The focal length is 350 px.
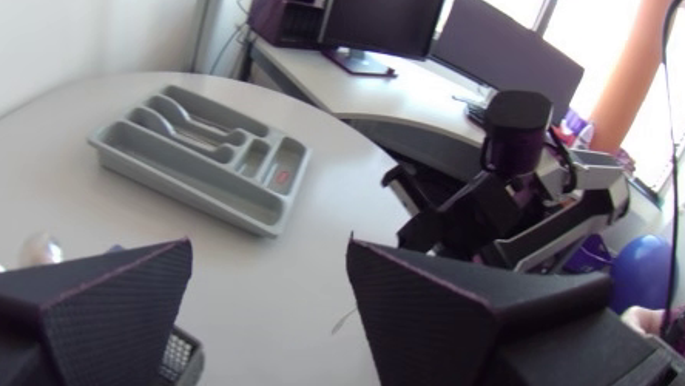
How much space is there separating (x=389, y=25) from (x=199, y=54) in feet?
2.612

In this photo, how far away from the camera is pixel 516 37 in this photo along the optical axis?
1.504m

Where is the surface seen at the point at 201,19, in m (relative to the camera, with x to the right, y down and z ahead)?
(-0.367, -0.469, 0.803)

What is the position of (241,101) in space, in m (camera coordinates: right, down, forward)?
(-0.257, -0.237, 0.853)

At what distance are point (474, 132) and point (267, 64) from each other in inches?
35.47

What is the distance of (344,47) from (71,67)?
0.947m

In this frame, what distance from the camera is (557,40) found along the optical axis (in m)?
1.965

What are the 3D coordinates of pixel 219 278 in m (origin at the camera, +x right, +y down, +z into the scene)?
(-0.165, 0.122, 0.453)

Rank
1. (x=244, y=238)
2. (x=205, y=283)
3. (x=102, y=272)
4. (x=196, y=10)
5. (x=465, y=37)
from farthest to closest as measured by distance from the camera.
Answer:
(x=465, y=37)
(x=196, y=10)
(x=244, y=238)
(x=205, y=283)
(x=102, y=272)

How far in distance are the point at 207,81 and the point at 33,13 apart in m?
0.509

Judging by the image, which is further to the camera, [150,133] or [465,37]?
[465,37]

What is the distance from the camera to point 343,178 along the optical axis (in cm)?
75.7

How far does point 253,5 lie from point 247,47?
18.9 cm

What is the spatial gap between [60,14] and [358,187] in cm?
78.3

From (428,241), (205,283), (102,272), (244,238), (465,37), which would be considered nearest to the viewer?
(102,272)

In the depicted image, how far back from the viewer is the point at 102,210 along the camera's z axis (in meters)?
0.439

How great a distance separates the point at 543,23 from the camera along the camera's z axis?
1.904 m

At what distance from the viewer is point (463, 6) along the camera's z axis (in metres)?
1.437

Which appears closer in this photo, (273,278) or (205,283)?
(205,283)

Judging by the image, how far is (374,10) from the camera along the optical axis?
1205 millimetres

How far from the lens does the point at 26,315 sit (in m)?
0.034

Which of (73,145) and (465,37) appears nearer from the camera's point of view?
(73,145)

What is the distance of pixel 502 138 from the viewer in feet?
0.914
